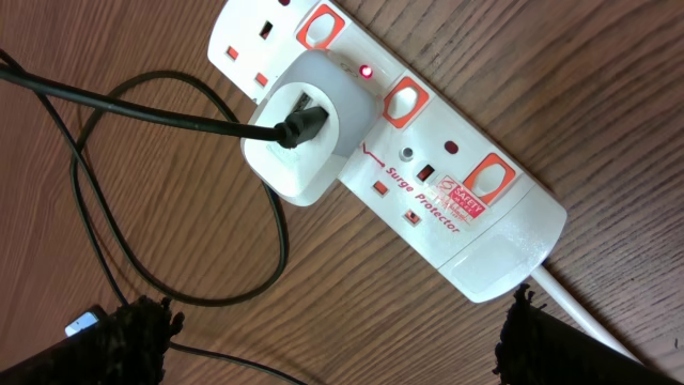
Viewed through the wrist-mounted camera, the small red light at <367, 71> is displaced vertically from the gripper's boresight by 5.4cm up.
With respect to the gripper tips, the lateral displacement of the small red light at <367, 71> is 1.3cm right.
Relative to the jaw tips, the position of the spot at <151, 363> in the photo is lower.
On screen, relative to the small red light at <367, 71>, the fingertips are lower.
